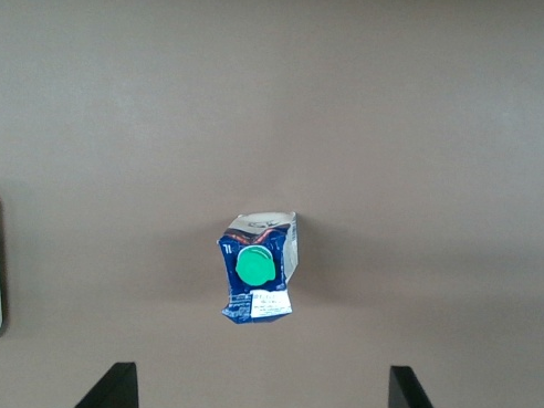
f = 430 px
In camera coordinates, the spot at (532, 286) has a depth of 0.55 m.
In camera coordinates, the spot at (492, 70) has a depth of 0.52 m.
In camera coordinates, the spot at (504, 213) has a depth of 0.54 m.
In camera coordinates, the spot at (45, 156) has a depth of 0.58 m.
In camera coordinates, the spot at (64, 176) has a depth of 0.58 m.
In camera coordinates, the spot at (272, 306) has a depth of 0.37 m.
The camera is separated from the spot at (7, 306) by 0.60 m.
